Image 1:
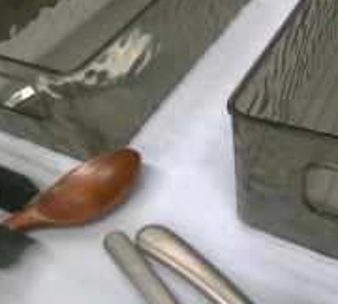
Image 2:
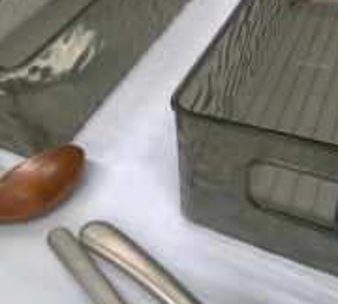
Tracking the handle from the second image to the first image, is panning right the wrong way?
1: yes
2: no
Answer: 2: no
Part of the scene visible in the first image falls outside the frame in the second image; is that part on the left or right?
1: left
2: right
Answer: 1: left
